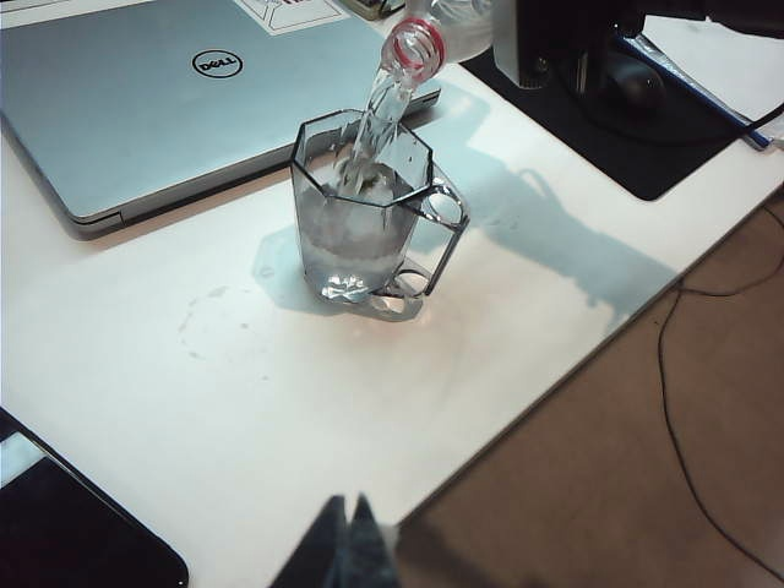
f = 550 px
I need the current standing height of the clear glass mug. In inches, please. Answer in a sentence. Its top is 4.1 in up.
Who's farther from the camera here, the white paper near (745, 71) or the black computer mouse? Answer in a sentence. That would be the white paper.
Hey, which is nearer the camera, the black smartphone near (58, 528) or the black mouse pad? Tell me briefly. The black smartphone.
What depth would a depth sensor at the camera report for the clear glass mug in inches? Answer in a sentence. It's 12.7 in away.
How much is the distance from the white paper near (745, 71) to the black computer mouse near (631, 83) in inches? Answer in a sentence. It's about 8.7 in.
